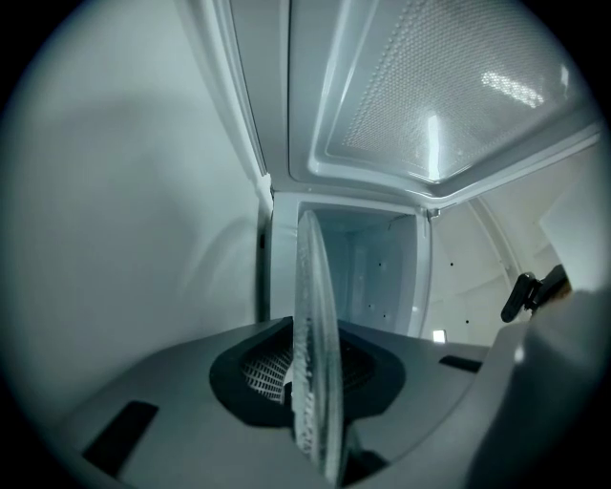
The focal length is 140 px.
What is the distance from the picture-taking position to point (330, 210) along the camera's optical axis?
193 millimetres

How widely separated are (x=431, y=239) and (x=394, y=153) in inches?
6.29

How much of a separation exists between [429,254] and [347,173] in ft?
0.58

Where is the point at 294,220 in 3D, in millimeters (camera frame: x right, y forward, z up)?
(-13, 161, 29)

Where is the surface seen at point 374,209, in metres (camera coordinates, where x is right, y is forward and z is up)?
(0.092, 0.179, 0.048)

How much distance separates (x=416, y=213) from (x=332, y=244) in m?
0.26

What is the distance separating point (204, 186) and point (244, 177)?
0.06m

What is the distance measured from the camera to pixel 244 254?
12.7cm

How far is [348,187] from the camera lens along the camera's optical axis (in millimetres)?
138

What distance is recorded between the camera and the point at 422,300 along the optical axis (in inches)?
6.81

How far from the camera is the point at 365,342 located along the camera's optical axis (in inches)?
2.51

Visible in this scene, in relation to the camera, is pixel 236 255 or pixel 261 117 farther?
pixel 236 255

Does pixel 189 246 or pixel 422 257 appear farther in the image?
pixel 422 257

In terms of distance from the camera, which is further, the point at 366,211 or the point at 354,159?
the point at 366,211

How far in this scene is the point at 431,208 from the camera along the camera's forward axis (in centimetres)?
16.4

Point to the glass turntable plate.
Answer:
(313, 326)

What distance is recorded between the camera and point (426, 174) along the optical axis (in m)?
0.11

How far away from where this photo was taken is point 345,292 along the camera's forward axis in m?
0.42
